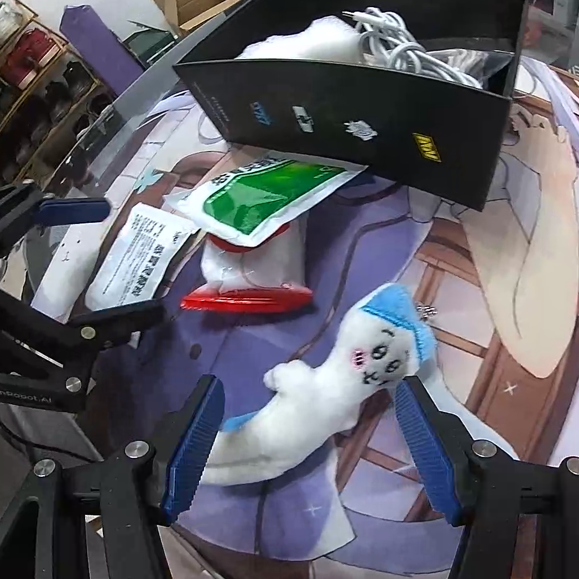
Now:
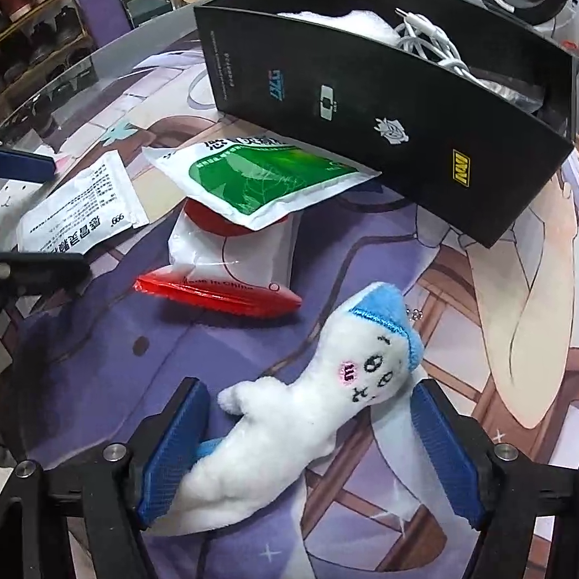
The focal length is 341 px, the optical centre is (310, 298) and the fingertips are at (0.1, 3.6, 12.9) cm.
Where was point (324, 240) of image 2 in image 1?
[329, 236]
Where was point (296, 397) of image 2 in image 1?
[319, 377]
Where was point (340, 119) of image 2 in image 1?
[319, 129]
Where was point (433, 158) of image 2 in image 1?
[404, 144]
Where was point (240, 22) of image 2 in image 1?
[212, 71]
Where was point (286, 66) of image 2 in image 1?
[262, 97]
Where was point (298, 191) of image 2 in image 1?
[289, 204]
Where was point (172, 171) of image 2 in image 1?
[190, 210]
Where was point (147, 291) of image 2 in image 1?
[192, 307]
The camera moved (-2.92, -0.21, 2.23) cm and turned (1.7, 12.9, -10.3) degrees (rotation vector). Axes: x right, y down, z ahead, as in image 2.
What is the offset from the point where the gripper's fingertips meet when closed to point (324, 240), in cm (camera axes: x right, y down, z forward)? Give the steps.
In image 1: (329, 236)
Lens distortion: small
Without the rotation = (329, 236) rotated by (-1.7, -12.9, 10.3) degrees = (262, 243)
Parallax in x = 262 − 324 = -62 px
Pixels from centre = 262 − 310 = -48 px
Depth = (focal length × move right − pixels from centre × move ahead) ÷ parallax = (341 × (-2.92) − (-48) × 2.23) ÷ (-62) = (-995.72 − (-107.04)) ÷ (-62) = -888.68 ÷ (-62) = 14.3 cm
Right of the camera = (x − centre x) × depth ÷ focal length = (324 − 310) × 14.3 ÷ 341 = 0.6 cm
Down from the camera = (y − centre y) × depth ÷ focal length = (240 − 298) × 14.3 ÷ 341 = -2.4 cm
From the fingertips = (right, down, depth) − fingertips = (0.6, -2.4, 14.3) − (0.1, 3.6, 12.9) = (0.5, -6.0, 1.4) cm
Between the fingers? no
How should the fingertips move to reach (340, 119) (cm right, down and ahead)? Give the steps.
In image 1: (319, 129)
Lens distortion: noticeable, but triangulation still works here
Without the rotation = (319, 129) rotated by (-1.7, -12.9, 10.3) degrees = (272, 137)
Parallax in x = 272 − 340 = -68 px
Pixels from centre = 272 − 310 = -38 px
Depth = (focal length × move right − pixels from centre × move ahead) ÷ parallax = (341 × (-2.92) − (-38) × 2.23) ÷ (-68) = (-995.72 − (-84.74)) ÷ (-68) = -910.98 ÷ (-68) = 13.4 cm
Right of the camera ≈ 1.3 cm
Down from the camera ≈ -7.8 cm
From the fingertips = (right, down, depth) − fingertips = (1.3, -7.8, 13.4) − (0.1, 3.6, 12.9) = (1.2, -11.4, 0.5) cm
Between the fingers? no
